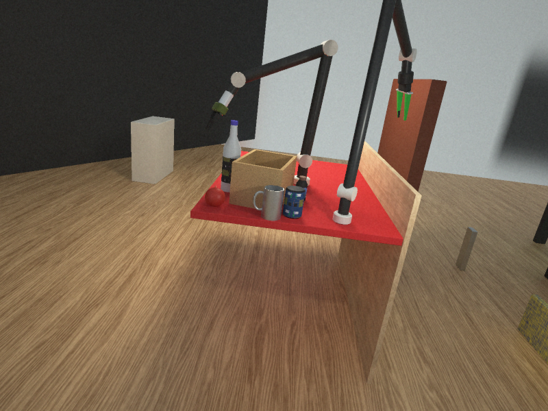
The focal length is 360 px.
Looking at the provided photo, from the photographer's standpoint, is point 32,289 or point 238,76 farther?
point 32,289

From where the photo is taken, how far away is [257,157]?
1.652 meters

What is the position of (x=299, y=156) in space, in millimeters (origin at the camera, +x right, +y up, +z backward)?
(125, 238, -1759)

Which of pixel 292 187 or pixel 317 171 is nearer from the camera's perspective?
pixel 292 187

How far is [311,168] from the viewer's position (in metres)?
2.157

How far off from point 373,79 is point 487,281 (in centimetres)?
196.6

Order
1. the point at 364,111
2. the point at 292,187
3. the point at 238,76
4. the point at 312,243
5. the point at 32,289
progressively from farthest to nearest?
the point at 312,243 > the point at 32,289 > the point at 238,76 > the point at 292,187 > the point at 364,111

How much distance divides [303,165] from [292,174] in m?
0.198

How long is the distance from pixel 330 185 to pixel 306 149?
24.2 cm

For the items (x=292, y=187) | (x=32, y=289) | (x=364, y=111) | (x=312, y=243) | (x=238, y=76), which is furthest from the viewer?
(x=312, y=243)

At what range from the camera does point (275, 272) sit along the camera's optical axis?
228.6cm

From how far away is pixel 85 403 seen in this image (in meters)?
1.286

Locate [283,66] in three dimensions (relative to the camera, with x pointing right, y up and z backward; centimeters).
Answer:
(4.4, 62.3, -161.7)

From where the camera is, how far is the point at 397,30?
1.347 meters

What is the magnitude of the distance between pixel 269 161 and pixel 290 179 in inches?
6.31

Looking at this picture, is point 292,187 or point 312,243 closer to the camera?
point 292,187

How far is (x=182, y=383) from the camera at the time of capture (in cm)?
141.6

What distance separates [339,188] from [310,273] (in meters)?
1.105

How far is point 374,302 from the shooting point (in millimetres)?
1564

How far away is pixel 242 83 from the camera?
5.361ft

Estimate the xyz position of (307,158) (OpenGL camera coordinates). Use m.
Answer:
(0.160, 0.226, -1.744)

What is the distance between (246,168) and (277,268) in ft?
3.679

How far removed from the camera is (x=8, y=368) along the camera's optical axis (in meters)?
1.389
